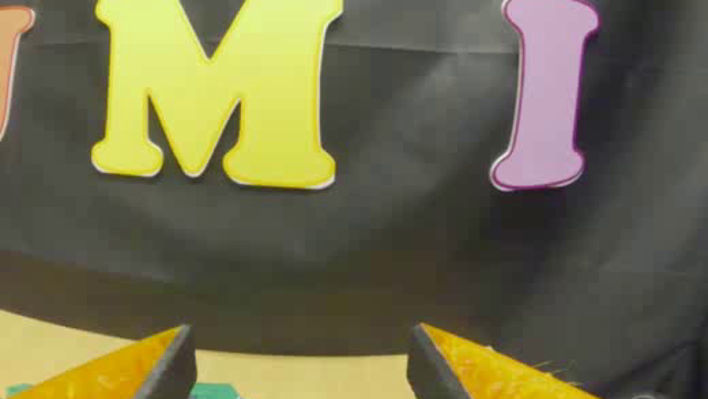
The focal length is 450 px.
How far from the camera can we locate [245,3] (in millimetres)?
533

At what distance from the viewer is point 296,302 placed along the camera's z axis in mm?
610

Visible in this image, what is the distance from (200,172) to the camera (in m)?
0.560

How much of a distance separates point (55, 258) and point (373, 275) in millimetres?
480

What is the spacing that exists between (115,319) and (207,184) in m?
0.305

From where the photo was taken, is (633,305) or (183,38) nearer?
(183,38)

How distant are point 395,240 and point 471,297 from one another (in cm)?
16.8

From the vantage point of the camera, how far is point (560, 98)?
21.96 inches

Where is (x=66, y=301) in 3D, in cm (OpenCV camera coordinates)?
(-45.6, 19.8, 59.9)

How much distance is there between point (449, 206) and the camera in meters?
0.578

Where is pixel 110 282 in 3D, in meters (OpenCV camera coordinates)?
(-0.353, 0.145, 0.583)

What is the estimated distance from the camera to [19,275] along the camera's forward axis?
58.1cm

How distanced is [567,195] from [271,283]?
43.4cm

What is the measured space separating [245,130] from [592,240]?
0.530 m

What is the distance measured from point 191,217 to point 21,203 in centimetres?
29.8

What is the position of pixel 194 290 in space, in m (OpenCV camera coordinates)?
(-0.220, 0.148, 0.589)

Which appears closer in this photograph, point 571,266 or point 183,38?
point 183,38

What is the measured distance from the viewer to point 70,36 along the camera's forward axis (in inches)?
21.06

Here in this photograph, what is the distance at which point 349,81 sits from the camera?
54.9cm

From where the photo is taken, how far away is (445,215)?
22.91 inches
